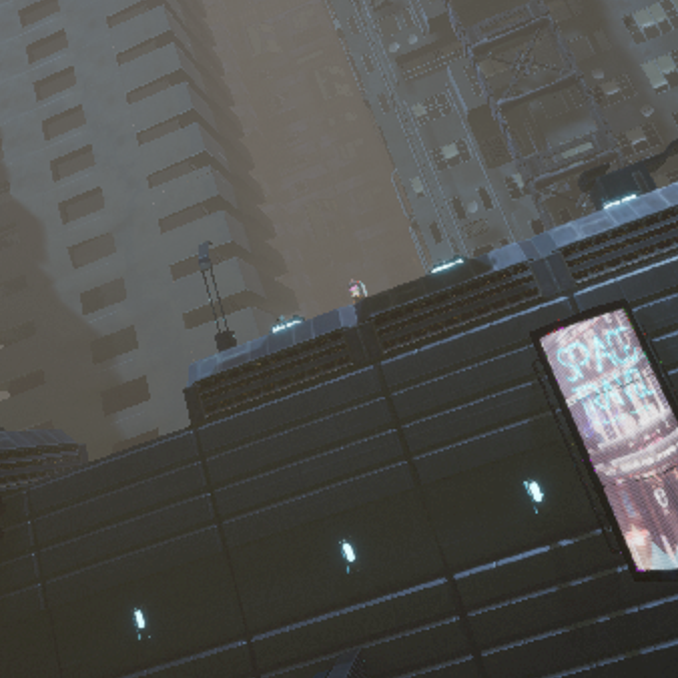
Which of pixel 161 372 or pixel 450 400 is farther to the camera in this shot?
pixel 161 372

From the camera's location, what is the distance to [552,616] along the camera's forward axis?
1799 cm

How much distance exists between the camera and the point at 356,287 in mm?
33543

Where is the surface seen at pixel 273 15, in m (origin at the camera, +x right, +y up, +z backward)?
(-7.96, 39.70, -73.11)

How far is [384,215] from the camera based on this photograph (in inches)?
2661

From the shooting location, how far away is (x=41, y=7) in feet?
135

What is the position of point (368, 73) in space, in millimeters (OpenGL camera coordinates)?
(1855, 16990, -38669)

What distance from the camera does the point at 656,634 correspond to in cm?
1747

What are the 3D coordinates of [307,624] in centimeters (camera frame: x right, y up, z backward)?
(-88, -771, -1927)

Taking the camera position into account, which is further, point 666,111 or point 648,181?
point 666,111

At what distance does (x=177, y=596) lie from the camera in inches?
801

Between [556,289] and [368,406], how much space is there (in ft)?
21.4

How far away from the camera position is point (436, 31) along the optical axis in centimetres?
3472

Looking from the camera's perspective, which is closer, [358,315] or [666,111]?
[358,315]

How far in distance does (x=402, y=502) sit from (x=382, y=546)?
1.32 m

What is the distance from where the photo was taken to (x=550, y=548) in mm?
18149

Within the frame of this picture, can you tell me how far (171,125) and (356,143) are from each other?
33.9m

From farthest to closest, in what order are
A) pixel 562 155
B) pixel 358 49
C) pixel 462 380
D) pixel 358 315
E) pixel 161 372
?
pixel 358 49
pixel 161 372
pixel 562 155
pixel 358 315
pixel 462 380

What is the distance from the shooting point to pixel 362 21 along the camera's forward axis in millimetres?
36096

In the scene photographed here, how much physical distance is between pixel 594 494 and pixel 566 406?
247 centimetres

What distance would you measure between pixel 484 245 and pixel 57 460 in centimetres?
2212

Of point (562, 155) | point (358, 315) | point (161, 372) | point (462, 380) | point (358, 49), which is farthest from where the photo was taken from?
point (358, 49)

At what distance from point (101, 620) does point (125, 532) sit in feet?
8.61
